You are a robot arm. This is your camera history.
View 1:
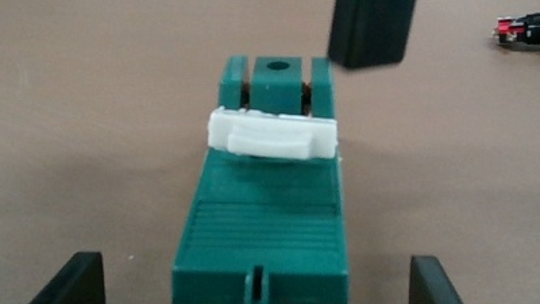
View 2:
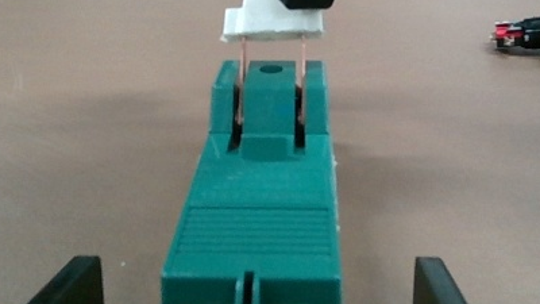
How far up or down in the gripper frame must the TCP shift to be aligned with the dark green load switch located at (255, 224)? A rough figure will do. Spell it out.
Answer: up by one inch
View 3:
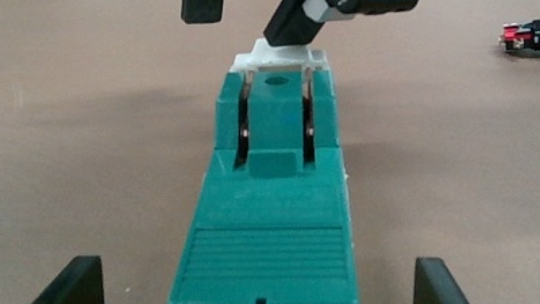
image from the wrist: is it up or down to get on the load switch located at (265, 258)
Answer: up
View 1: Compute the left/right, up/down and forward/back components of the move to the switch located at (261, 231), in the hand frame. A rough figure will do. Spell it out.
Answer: right by zero inches / up by one inch / back by one inch
